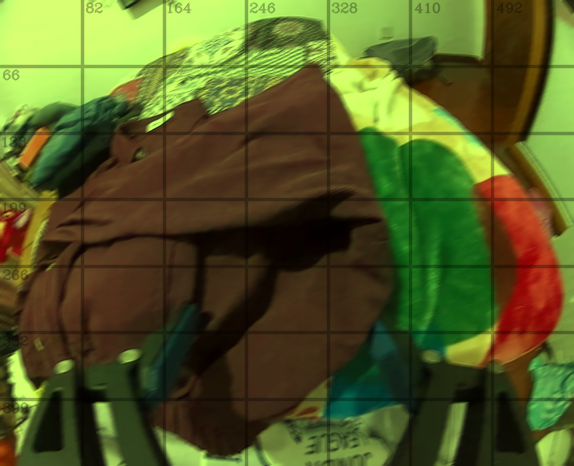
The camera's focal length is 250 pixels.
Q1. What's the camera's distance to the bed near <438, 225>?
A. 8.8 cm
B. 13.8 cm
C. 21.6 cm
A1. B. 13.8 cm

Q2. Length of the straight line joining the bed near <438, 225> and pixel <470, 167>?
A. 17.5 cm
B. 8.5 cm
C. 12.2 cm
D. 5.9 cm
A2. B. 8.5 cm

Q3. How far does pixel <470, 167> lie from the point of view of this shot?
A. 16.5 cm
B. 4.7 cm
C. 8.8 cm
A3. A. 16.5 cm

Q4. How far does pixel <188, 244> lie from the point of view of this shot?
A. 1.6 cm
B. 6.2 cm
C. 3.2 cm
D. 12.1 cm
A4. D. 12.1 cm

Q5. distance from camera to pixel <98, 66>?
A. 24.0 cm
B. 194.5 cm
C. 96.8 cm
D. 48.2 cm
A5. C. 96.8 cm

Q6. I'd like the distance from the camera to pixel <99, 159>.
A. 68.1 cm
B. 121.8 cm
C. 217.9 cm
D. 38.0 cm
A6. D. 38.0 cm

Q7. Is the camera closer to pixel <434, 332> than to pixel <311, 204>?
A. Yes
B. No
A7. B. No

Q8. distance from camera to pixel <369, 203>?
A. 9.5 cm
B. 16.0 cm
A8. A. 9.5 cm

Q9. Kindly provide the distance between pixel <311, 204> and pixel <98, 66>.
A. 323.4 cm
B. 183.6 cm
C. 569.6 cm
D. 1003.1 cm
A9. B. 183.6 cm

